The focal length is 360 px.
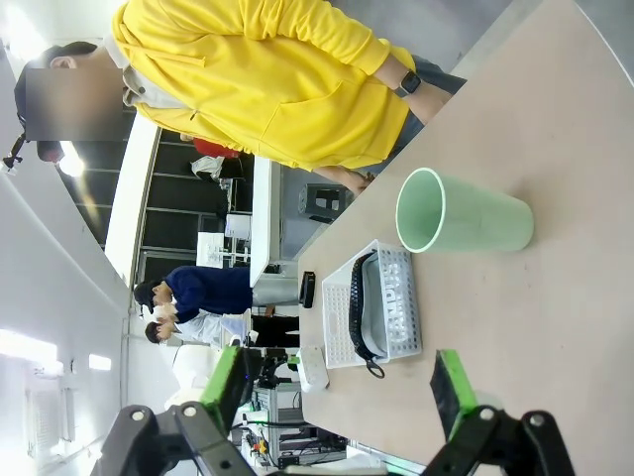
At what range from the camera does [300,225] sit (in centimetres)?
284.3

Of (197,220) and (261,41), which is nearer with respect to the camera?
(261,41)

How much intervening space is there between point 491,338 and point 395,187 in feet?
1.216

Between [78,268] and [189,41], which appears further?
[78,268]

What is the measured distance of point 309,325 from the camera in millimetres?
1158

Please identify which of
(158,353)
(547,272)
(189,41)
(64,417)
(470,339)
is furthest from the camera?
(158,353)

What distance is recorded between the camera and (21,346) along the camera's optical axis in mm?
1924

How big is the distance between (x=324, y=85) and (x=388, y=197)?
26.5 cm

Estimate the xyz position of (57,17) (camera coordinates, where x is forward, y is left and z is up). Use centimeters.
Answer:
(207.1, 226.6, 199.4)

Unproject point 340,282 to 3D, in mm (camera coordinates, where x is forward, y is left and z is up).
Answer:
(844, -53, -85)

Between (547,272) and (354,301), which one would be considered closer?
(547,272)

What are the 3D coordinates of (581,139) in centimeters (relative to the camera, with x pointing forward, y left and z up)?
(31.2, -29.2, 11.8)

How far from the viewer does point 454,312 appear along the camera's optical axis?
20.18 inches

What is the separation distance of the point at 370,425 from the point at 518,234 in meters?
0.541

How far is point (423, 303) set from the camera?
59.0 centimetres

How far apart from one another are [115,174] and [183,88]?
5.058 metres

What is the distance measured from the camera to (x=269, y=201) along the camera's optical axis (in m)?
2.097

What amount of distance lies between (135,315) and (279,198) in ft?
14.139

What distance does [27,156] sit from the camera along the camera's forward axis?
6.837 ft

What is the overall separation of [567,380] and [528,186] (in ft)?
0.772

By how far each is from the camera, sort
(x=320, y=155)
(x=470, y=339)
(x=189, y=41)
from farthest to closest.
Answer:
(x=320, y=155), (x=189, y=41), (x=470, y=339)

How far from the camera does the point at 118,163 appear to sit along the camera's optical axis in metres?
4.755

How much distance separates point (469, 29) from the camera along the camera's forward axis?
140.0cm
